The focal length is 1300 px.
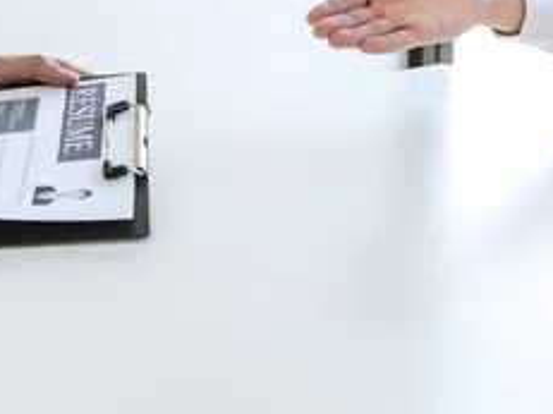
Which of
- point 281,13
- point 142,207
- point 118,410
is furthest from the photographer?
point 281,13

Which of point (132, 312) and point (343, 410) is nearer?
point (343, 410)

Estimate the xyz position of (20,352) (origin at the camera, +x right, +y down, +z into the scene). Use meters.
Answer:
(-0.13, 0.07, 0.65)

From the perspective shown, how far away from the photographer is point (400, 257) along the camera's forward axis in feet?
2.58

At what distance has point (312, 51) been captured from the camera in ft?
8.23

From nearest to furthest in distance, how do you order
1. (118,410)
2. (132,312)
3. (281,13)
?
(118,410) → (132,312) → (281,13)

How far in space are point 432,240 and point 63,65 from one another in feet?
1.42

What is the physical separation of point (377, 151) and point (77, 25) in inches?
50.5

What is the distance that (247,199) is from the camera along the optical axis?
3.00 ft

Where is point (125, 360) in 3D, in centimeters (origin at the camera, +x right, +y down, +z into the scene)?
(-7, 8, 64)

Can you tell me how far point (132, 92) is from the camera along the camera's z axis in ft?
3.46

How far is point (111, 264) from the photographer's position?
30.9 inches

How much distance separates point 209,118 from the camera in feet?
3.84

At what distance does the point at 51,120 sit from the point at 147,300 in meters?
0.31

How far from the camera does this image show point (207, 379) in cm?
61

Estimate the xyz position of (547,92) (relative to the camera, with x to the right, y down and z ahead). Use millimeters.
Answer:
(263, -112, 1276)

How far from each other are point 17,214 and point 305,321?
0.22m

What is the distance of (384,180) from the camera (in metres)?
0.96

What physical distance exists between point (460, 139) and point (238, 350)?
48 cm

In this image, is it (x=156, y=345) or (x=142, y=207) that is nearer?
(x=156, y=345)

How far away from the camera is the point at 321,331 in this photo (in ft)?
2.20

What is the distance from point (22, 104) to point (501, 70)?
0.56 metres
